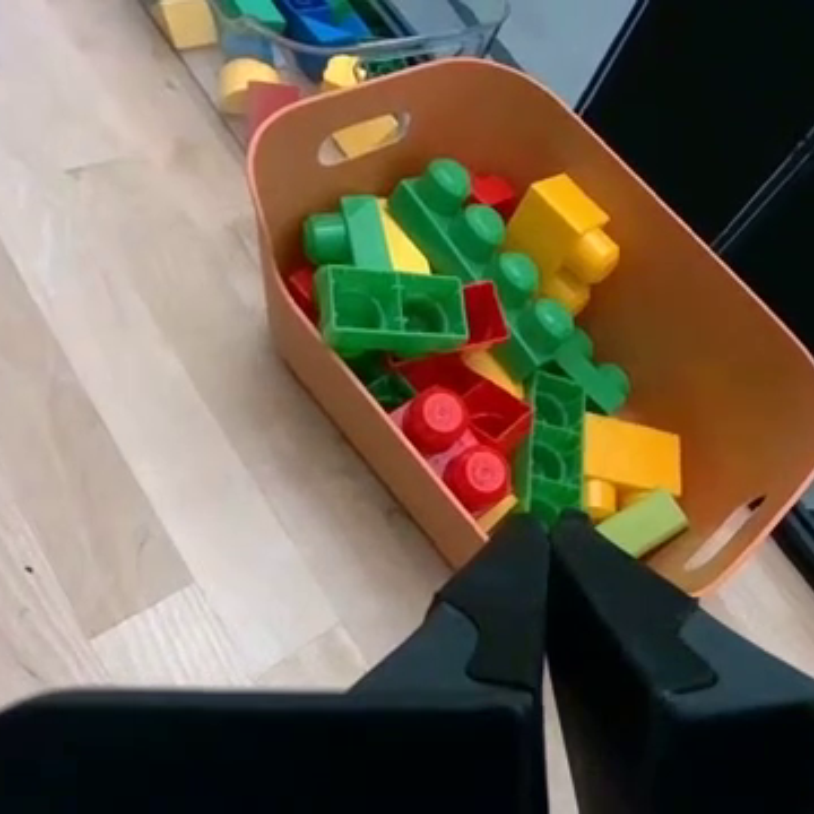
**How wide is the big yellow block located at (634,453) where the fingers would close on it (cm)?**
3.8 cm

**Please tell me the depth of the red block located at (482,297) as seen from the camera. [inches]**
14.6 in

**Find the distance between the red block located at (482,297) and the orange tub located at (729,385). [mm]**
140 mm

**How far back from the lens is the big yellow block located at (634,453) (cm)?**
40.4 cm

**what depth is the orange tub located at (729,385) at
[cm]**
38.9 cm

